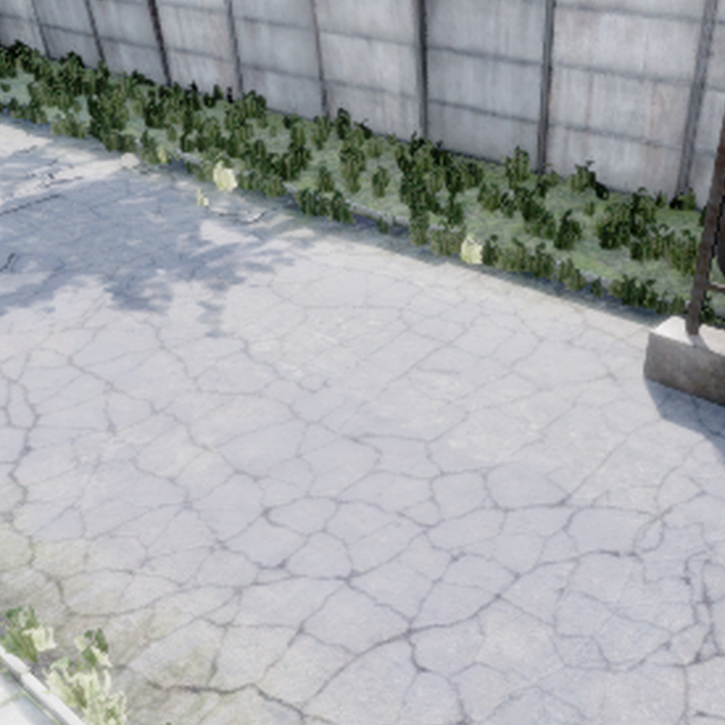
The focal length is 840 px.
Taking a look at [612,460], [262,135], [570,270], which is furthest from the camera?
[262,135]

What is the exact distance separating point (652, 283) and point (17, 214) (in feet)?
35.4

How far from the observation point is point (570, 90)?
51.5ft

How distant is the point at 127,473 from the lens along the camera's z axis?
8.74 meters

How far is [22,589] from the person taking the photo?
7.30 m

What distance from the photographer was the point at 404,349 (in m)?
10.8

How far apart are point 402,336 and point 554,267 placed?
2980 millimetres

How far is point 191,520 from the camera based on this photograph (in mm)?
7977

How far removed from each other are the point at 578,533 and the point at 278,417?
3683 mm

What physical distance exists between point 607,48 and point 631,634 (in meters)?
11.5

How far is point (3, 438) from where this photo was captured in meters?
9.47

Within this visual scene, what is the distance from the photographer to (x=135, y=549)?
25.1 ft

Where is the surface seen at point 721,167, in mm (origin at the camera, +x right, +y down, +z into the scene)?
(3617, -1878, 8593)

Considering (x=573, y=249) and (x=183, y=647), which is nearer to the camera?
(x=183, y=647)

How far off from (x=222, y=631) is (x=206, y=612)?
274 mm

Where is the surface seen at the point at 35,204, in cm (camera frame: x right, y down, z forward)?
(-560, -253, 1635)

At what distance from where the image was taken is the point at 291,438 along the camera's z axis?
9.12 metres

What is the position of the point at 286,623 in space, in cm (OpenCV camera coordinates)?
(-61, 215, 668)

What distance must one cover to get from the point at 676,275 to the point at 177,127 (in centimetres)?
1251

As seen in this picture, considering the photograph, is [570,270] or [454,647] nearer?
[454,647]

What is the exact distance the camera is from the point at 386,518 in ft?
25.6

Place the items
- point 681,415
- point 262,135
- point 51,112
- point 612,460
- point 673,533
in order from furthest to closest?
point 51,112 → point 262,135 → point 681,415 → point 612,460 → point 673,533

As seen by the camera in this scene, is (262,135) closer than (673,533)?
No
